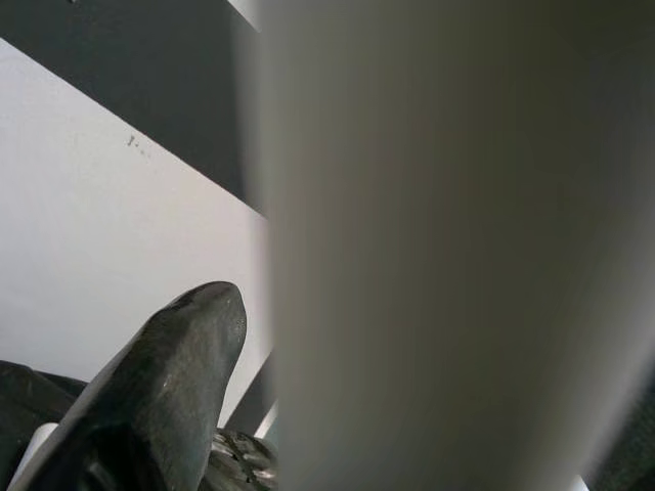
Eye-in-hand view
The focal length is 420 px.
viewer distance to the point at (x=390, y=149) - 113 mm.
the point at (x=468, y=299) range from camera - 102 mm.
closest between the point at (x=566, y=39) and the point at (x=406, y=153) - The point at (x=566, y=39).
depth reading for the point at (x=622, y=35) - 85 mm.
